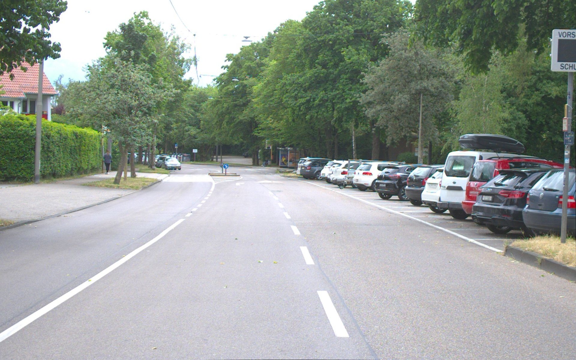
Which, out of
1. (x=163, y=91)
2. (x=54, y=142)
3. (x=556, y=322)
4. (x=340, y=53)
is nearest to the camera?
(x=556, y=322)

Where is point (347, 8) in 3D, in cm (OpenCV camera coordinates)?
(434, -1169, 7209)

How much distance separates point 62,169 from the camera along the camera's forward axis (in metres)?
53.2

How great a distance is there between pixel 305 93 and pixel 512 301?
61.6 m

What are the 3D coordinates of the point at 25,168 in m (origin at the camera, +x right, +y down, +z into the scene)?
(-11.92, -0.35, 47.12)

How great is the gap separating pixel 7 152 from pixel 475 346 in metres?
40.8

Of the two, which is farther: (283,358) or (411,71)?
(411,71)

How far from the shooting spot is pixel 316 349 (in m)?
8.19

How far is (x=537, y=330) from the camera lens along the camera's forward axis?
920 centimetres

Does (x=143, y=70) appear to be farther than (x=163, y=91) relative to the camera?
No

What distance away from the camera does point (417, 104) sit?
59672 mm

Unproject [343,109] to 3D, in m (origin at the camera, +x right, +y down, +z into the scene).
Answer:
(4.42, -5.16, 79.64)

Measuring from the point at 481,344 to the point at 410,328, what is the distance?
894 millimetres

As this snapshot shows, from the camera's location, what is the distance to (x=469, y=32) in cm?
2295

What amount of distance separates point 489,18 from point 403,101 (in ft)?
123

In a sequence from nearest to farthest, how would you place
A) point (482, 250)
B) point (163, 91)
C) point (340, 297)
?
point (340, 297) < point (482, 250) < point (163, 91)

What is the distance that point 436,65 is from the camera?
5838cm

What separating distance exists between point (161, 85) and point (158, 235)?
33.2m

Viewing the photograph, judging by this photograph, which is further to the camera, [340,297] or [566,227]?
[566,227]

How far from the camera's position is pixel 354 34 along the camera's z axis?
70297 millimetres

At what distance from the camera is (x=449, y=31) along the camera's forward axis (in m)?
25.2

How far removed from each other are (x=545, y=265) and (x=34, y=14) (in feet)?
44.2

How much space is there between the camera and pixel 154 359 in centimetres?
778
